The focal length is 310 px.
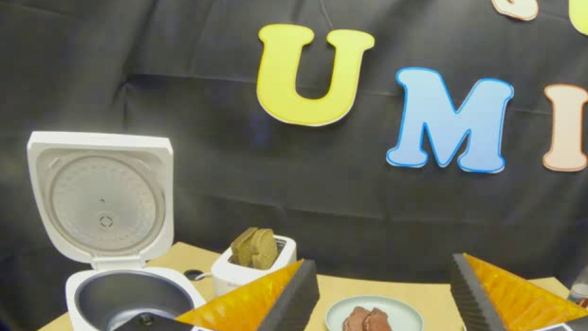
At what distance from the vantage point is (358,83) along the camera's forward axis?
32.77 inches

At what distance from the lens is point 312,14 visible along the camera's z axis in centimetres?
84.7

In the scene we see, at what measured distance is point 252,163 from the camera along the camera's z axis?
3.065ft

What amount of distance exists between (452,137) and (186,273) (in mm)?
903

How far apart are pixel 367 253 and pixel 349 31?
784 millimetres

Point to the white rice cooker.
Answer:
[113, 298]

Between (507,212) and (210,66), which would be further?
(210,66)

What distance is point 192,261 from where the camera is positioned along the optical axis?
90.9 cm

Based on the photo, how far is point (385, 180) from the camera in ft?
2.81

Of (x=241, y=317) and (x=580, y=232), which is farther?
(x=580, y=232)

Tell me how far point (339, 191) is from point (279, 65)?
46.3 cm

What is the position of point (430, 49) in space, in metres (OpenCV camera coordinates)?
(0.385, -0.384, 0.755)

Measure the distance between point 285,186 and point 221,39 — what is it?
582 millimetres

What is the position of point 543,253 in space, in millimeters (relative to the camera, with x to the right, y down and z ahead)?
(738, 354, 670)

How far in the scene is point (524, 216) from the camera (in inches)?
27.66

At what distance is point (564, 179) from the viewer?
0.63 meters

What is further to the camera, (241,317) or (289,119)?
(289,119)

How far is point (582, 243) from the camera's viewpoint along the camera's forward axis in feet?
1.92
